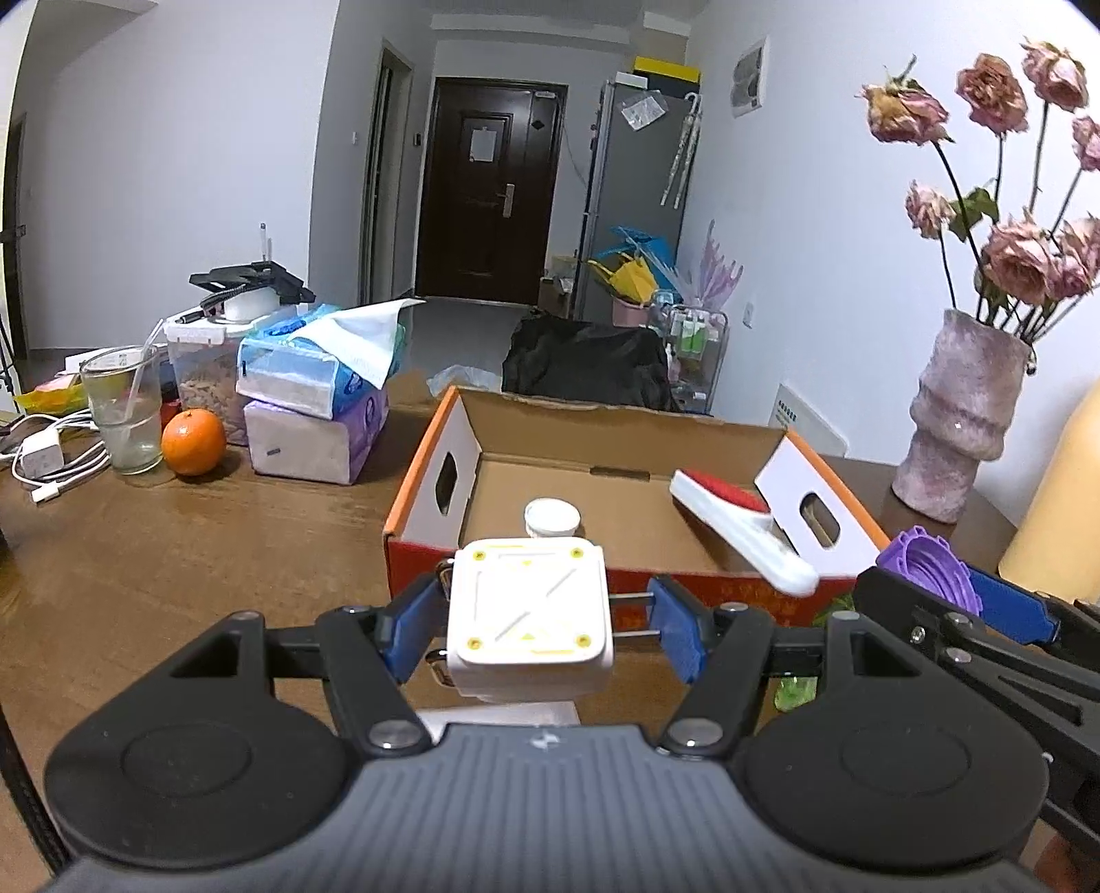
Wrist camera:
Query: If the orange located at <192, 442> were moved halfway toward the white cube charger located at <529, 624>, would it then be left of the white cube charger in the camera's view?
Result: yes
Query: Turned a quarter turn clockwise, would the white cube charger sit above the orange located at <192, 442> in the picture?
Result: no
